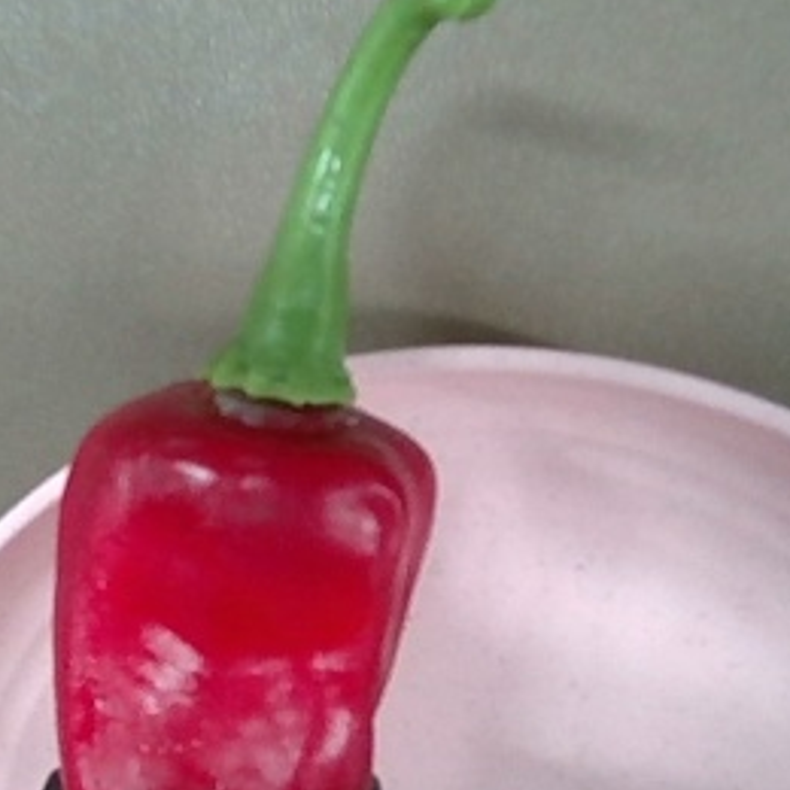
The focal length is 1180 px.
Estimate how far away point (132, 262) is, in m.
0.18
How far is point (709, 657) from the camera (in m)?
0.17
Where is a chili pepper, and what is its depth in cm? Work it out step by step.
Position in the image: (247, 518)
Edge pixels: (62, 526), (418, 569)
Span in pixels = √((418 - 62)² + (569 - 526)²) = 359 px
True span ≈ 3.6 cm
Depth = focal length · true span / span in pixels = 1180 · 3.6 / 359 = 11.8 cm
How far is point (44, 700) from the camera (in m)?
0.19
